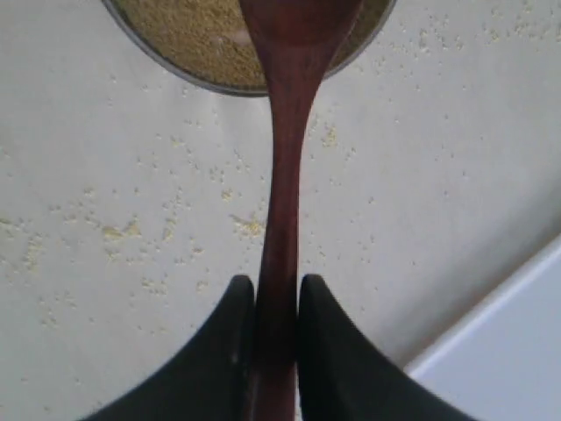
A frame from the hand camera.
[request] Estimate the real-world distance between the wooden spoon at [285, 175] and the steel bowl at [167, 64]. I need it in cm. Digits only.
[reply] 9.7
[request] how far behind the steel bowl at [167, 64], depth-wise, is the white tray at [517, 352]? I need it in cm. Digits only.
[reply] 12.5
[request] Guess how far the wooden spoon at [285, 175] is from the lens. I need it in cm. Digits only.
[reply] 10.9
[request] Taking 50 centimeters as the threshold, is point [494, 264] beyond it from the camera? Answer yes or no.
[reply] No
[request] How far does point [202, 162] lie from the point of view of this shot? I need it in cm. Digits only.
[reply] 25.4
